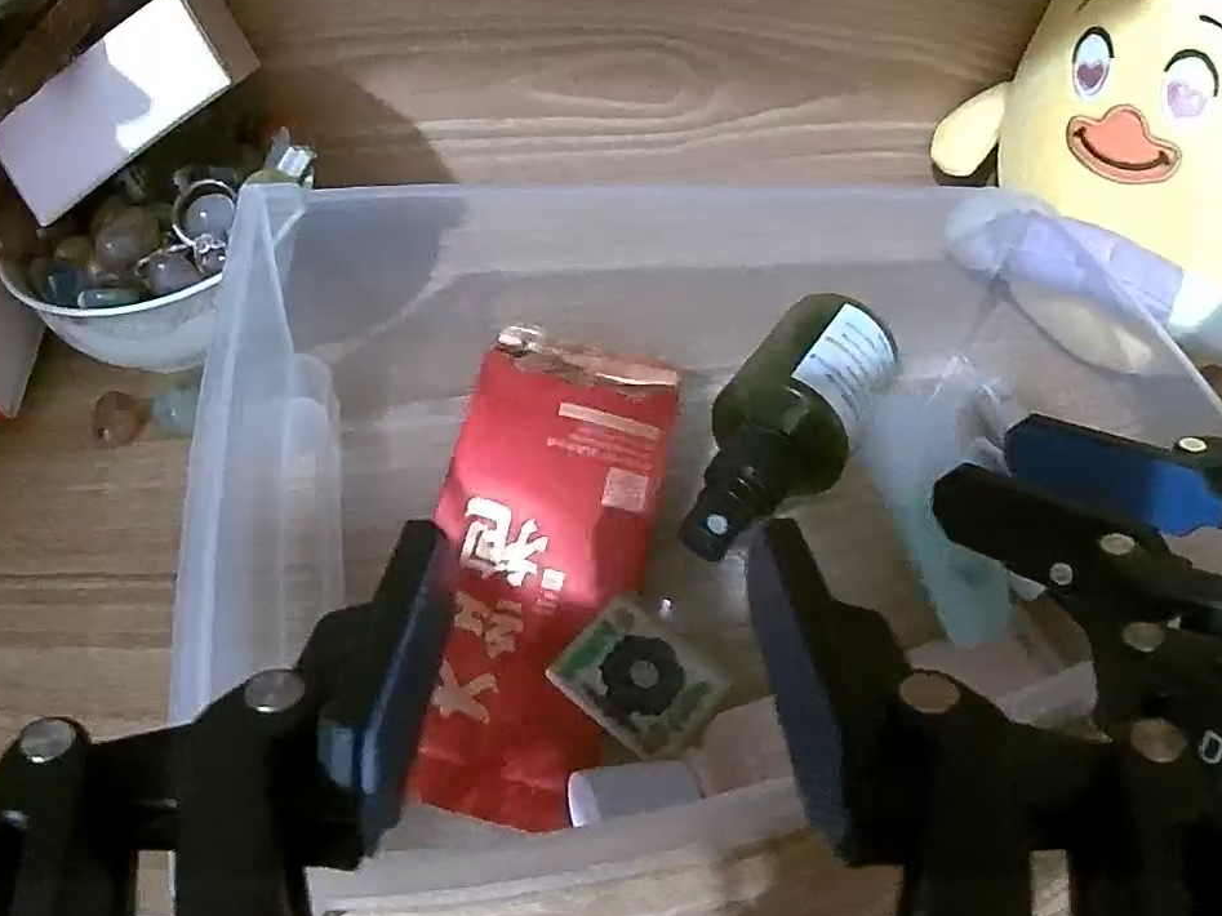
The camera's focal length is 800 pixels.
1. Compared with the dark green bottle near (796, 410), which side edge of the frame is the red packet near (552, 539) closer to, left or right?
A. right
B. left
B
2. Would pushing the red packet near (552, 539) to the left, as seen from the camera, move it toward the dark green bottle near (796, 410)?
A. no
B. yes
A
